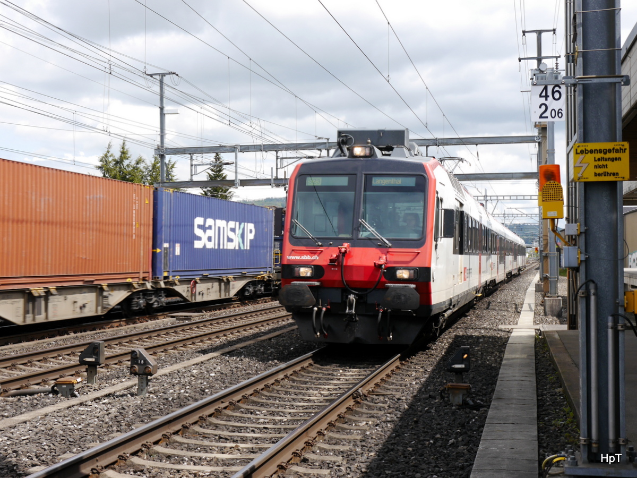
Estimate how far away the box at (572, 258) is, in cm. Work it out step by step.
Opposite edges: (571, 246), (571, 267)
Physical size ≈ 15.7 cm
Apparent size = 267 - 246 = 21 px
Focal length ≈ 1030 px
Distance = focal length · physical size / apparent size = 1030 · 15.7 / 21 = 770.0 cm
